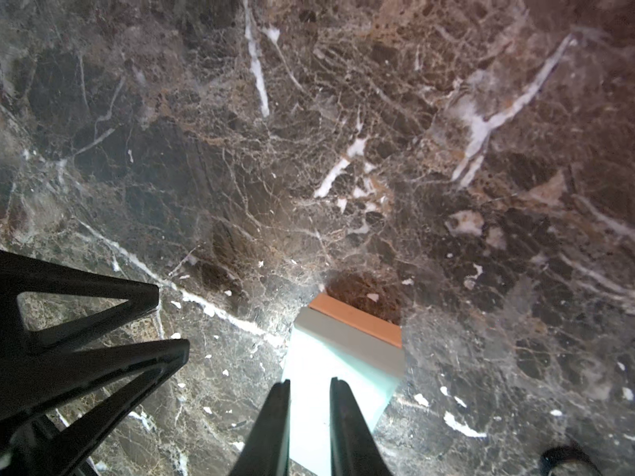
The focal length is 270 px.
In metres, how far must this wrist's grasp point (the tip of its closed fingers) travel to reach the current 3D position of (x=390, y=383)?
0.039

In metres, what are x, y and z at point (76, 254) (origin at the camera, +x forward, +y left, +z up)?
(0.210, 0.198, -0.012)

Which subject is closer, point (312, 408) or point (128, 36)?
point (312, 408)

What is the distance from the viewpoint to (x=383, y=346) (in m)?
0.123

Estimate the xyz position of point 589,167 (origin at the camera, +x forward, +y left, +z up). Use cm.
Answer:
(12.5, -12.0, 2.9)

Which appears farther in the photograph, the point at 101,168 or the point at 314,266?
the point at 101,168

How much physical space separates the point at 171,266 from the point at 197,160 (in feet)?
0.238

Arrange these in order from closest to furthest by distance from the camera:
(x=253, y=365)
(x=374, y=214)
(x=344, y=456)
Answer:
(x=344, y=456), (x=374, y=214), (x=253, y=365)

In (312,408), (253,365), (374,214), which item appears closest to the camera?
(312,408)

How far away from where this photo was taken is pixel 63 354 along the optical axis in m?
0.093

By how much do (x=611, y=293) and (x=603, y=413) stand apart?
0.054 m

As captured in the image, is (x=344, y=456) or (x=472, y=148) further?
(x=472, y=148)

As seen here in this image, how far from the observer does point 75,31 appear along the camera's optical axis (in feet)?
0.629

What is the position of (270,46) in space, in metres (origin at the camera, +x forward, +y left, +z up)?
(0.156, 0.028, 0.103)

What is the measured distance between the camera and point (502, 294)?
0.449 ft

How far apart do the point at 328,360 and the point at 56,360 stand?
0.102m

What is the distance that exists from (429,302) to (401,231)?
3.8 centimetres

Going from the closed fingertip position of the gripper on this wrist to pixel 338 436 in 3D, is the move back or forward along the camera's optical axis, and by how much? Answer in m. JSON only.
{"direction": "back", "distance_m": 0.024}

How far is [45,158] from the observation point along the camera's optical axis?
0.689 ft

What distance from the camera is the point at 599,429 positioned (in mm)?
131

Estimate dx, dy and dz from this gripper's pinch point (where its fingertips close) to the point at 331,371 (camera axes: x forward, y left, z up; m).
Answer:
(0.025, -0.010, -0.003)

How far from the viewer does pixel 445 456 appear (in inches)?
5.88

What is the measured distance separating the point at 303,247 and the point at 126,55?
176 millimetres

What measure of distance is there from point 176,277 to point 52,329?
6.9 cm

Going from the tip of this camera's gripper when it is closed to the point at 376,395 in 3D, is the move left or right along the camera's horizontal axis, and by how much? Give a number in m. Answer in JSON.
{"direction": "right", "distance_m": 0.029}

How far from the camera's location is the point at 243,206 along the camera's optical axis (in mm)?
168

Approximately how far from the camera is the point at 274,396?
8.3 centimetres
